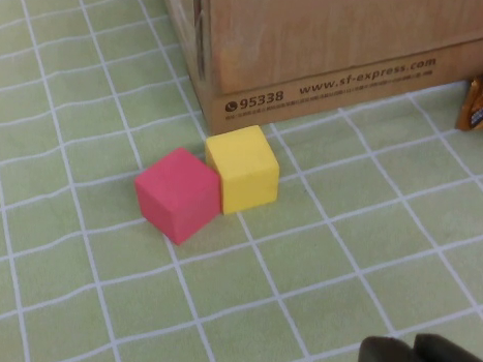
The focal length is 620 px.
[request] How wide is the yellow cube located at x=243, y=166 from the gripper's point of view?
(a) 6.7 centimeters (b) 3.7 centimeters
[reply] b
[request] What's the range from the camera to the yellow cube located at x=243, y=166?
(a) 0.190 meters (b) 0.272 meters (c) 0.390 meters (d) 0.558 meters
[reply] c
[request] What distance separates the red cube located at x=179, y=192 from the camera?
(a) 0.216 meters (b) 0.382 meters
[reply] b
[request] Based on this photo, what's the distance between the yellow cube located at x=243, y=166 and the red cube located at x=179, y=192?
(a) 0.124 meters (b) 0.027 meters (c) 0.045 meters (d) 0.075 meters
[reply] c
